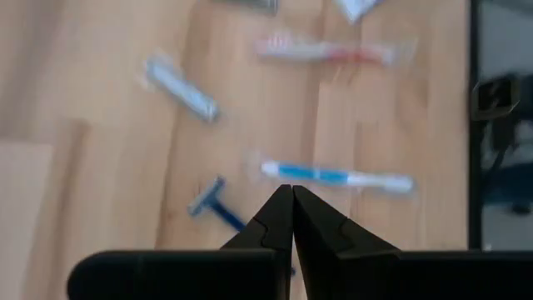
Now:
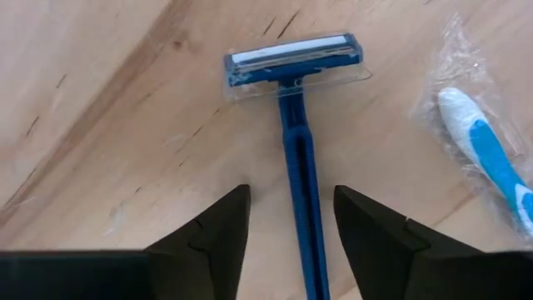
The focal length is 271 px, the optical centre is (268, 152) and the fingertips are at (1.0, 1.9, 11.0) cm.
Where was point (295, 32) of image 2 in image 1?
[203, 183]
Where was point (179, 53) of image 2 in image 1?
[171, 218]
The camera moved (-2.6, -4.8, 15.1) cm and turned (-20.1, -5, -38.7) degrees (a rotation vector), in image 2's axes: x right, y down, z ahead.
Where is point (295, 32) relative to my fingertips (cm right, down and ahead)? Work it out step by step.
In image 1: (203, 183)
Lens distortion: small
Without the rotation = (203, 183) rotated by (20.1, 5, 38.7) degrees = (250, 52)
Disparity in x = 250 − 295 = -45 px
Pixels from centre = 250 − 268 = -18 px
Depth = (focal length × move right − pixels from centre × move ahead) / disparity = (271 × (-2.6) − (-18) × 15.1) / (-45) = (-704.6 − (-271.8)) / (-45) = -432.8 / (-45) = 9.6 cm
Right of the camera = (x − centre x) × depth / focal length = (295 − 268) × 9.6 / 271 = 1.0 cm
Down from the camera = (y − centre y) × depth / focal length = (32 − 152) × 9.6 / 271 = -4.3 cm
From the fingertips = (right, down, depth) − fingertips = (1.0, -4.3, 9.6) − (1.0, 1.9, 11.0) = (0.0, -6.2, -1.4) cm
Between the fingers? no
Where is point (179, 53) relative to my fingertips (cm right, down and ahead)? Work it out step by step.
In image 1: (171, 218)
Lens distortion: small
Without the rotation = (171, 218) rotated by (20.1, 5, 38.7) degrees = (206, 62)
Disparity in x = 206 − 179 = 27 px
Pixels from centre = 206 − 268 = -62 px
Depth = (focal length × move right − pixels from centre × move ahead) / disparity = (271 × (-2.6) − (-62) × 15.1) / 27 = (-704.6 − (-936.2)) / 27 = 231.6 / 27 = 8.6 cm
Right of the camera = (x − centre x) × depth / focal length = (179 − 268) × 8.6 / 271 = -2.8 cm
Down from the camera = (y − centre y) × depth / focal length = (53 − 152) × 8.6 / 271 = -3.1 cm
From the fingertips = (right, down, depth) − fingertips = (-2.8, -3.1, 8.6) − (1.0, 1.9, 11.0) = (-3.8, -5.0, -2.4) cm
Between the fingers? no
